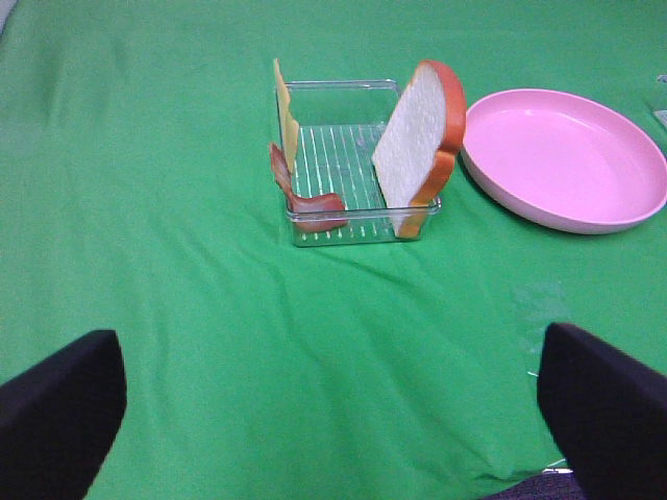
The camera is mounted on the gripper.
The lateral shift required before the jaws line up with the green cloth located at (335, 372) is 0.006 m to the right.
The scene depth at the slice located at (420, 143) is 0.431 m.
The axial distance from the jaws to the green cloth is 0.221 m.
